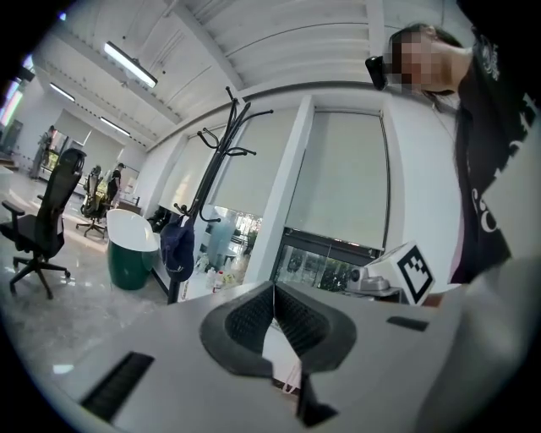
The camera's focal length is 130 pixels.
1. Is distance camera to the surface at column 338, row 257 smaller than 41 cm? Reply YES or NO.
NO
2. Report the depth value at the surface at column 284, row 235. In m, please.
Approx. 1.073 m
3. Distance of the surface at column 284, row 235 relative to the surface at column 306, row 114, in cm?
Approx. 117.3 cm
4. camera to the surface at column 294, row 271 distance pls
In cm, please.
Approx. 101.8 cm
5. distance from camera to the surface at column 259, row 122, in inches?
Approx. 56.3 in
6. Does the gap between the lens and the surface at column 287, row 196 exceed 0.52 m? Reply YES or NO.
YES
